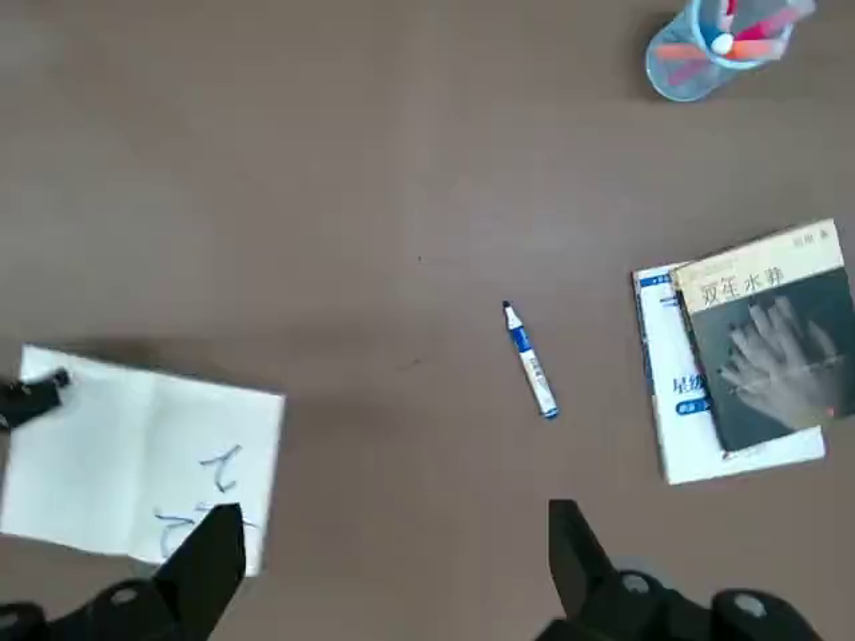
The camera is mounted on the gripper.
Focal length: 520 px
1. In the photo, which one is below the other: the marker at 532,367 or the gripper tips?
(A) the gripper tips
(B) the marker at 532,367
A
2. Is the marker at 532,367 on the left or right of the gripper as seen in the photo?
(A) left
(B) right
B
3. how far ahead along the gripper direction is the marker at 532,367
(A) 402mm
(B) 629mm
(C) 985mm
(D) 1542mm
A
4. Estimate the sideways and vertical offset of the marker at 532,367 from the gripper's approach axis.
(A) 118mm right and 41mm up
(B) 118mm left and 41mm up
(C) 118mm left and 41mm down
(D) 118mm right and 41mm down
D
